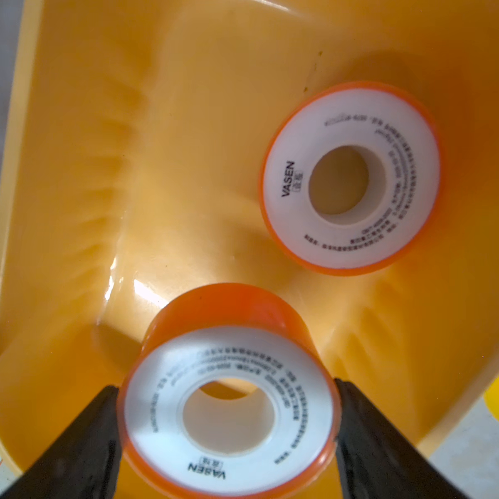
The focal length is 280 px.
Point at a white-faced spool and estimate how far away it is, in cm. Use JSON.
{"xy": [364, 118], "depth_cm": 11.2}
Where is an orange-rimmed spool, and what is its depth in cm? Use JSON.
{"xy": [226, 331], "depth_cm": 8.9}
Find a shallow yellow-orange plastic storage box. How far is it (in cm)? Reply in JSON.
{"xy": [156, 90], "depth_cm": 13.7}
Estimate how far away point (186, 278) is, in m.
0.16
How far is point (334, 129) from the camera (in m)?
0.11
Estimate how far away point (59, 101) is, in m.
0.10
